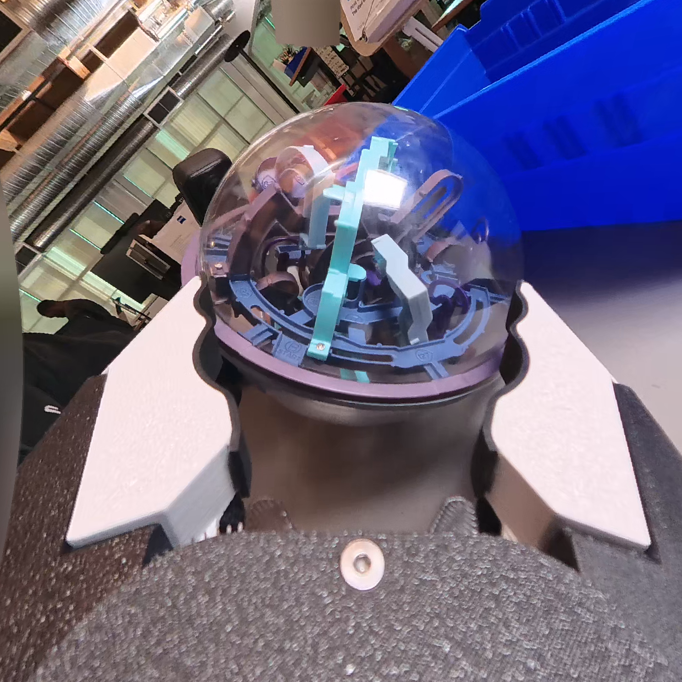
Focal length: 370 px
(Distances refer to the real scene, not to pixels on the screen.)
The estimated distance from the point at column 385, row 69 to the point at column 637, row 302 is 382 cm.
The camera sees the point at column 555, row 324 at a depth of 10 cm.
In this photo, of the point at column 637, row 302 and the point at column 385, row 69, the one closer to the camera is the point at column 637, row 302.
For the point at column 633, row 327 versus the point at column 530, row 491, closer to the camera is the point at column 530, row 491.
